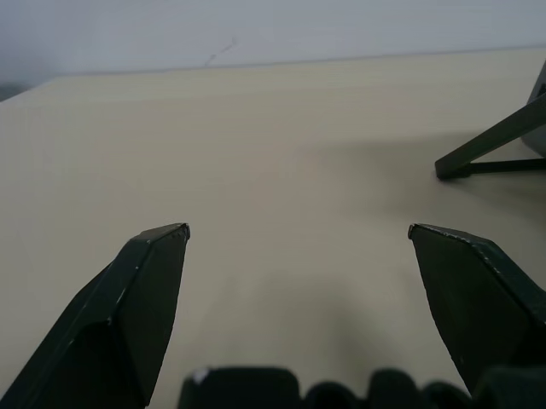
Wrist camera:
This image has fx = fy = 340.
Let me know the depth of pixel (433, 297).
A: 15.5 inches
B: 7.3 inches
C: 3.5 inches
C

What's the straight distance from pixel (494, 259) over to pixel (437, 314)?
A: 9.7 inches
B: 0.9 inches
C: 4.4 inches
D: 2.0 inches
B

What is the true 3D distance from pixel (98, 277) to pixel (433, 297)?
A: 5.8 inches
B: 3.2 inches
B

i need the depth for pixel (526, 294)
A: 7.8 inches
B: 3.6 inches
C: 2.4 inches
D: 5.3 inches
C

